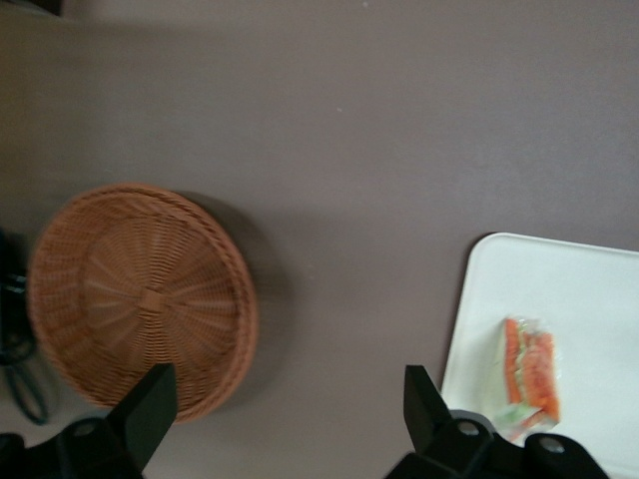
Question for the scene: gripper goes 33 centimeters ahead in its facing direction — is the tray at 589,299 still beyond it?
No.

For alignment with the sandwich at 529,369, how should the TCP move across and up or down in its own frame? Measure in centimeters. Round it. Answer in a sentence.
In the end effector's frame, pointing the fingers straight at the sandwich at 529,369 calls for a shift of 22 centimeters to the right and 11 centimeters down.

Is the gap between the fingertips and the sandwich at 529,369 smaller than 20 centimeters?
No.

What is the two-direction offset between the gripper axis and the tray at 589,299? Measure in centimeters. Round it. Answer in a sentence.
To center the tray at 589,299 on the tool axis, the gripper moves 31 centimeters to the right and 5 centimeters down.

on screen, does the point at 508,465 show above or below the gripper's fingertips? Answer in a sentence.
The point at 508,465 appears below the gripper's fingertips in the photo.

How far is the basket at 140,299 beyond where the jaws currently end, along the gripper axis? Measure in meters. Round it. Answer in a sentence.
To be level with the basket at 140,299, the gripper must still advance 0.32 meters.

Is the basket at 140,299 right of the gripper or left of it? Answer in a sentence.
In the photo, the basket at 140,299 is found to the left of the gripper.

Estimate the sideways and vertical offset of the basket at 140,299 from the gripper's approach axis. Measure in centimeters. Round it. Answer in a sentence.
To line the gripper up with the basket at 140,299 in its own frame, it should move 22 centimeters to the left and 7 centimeters down.

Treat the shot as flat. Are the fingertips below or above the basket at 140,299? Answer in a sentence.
The fingertips appear below the basket at 140,299 in the shot.

